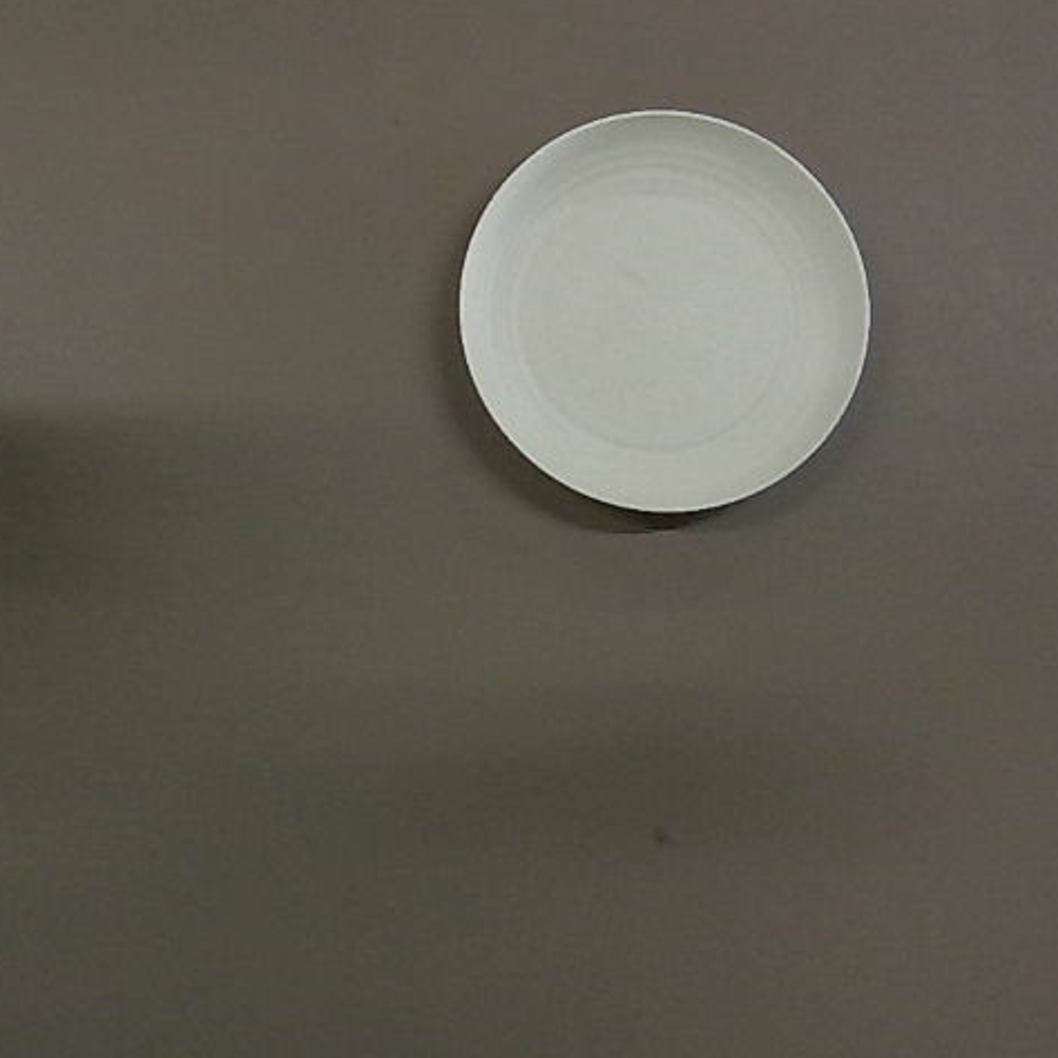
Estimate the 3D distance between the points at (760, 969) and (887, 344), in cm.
35.2
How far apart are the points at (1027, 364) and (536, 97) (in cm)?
31.7
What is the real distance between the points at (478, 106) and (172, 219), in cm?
18.8
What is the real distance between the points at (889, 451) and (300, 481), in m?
0.33
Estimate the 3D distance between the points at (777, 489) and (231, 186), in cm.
35.4
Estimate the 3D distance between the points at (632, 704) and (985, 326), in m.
0.29
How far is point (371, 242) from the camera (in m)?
0.87
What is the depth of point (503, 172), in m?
0.87
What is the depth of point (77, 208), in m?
0.88
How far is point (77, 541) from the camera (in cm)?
85.4
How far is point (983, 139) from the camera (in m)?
0.88
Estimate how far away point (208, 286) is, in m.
0.87
